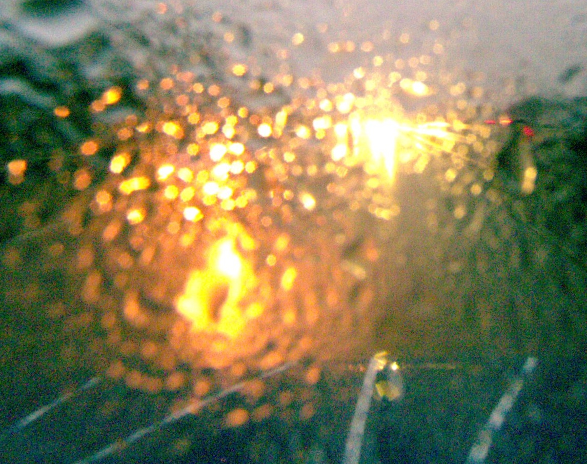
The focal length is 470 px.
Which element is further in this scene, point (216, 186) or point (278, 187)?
point (278, 187)

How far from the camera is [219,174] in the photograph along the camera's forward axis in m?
9.24

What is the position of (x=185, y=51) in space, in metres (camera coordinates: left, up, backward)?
(8.97, 15.03, -38.87)

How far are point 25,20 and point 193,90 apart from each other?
1289 cm

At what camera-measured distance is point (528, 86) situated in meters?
61.7

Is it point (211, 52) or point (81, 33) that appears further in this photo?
point (211, 52)

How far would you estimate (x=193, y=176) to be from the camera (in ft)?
30.3

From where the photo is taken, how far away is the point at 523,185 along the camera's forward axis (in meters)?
9.62

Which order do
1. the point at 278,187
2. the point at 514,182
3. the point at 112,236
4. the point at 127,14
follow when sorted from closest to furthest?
the point at 112,236 < the point at 514,182 < the point at 278,187 < the point at 127,14

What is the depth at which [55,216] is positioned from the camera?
9.93 metres

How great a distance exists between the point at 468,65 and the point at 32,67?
27.3m

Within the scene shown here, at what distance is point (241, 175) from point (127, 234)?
236 cm

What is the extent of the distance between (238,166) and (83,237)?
2.89 meters

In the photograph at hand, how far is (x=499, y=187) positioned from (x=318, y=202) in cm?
415

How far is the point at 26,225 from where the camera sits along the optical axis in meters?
9.17

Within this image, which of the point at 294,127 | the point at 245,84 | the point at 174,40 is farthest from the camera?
the point at 294,127

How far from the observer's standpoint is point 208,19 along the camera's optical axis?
132ft

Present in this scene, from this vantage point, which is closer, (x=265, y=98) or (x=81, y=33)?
(x=81, y=33)

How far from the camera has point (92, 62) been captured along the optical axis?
98.6 feet

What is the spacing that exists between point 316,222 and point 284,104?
2267 inches

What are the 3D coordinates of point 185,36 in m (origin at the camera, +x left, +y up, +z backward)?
(9.22, 16.61, -39.37)

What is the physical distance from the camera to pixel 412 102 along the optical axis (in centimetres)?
4333

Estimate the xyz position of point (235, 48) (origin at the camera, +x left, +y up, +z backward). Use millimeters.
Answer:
(4855, 15160, -38165)
